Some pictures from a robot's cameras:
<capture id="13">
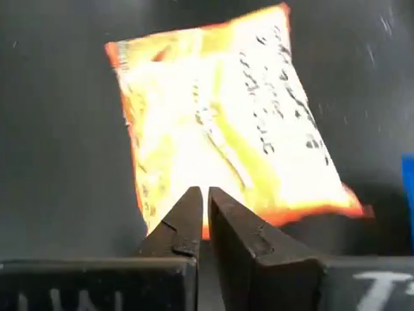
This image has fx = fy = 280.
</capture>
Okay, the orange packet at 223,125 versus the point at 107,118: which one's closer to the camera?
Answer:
the orange packet at 223,125
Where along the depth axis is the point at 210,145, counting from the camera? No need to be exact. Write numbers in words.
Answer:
one hundred fifty-seven millimetres
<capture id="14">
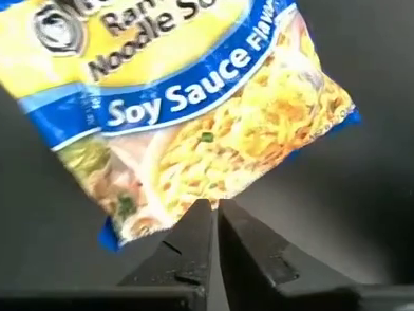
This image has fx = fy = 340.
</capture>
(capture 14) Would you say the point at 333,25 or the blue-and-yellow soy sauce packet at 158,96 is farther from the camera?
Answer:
the point at 333,25
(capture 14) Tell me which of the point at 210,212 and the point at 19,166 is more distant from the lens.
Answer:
the point at 19,166
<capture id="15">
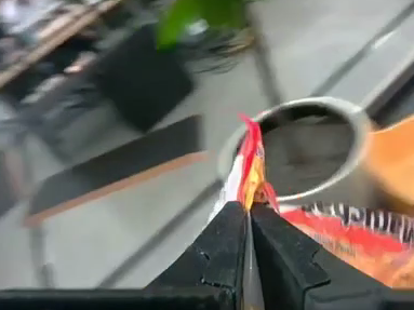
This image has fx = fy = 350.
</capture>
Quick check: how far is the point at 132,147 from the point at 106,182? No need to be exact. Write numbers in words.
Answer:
three hundred twenty-nine millimetres
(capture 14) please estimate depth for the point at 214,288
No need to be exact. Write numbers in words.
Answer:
one hundred ninety-six millimetres
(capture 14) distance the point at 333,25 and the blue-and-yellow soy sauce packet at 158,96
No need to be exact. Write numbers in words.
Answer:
one hundred three millimetres
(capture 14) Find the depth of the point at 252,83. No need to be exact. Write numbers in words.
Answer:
one hundred thirty-six millimetres
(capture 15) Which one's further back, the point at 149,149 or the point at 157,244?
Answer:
the point at 149,149
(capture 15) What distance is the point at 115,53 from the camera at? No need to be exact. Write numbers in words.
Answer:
two thousand four hundred twenty-seven millimetres
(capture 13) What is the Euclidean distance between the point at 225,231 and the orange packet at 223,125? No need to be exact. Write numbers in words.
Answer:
ninety millimetres
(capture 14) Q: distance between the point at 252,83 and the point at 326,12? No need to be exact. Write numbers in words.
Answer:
seventy-two millimetres
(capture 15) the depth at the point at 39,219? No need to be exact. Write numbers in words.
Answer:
two thousand four hundred fifty-eight millimetres
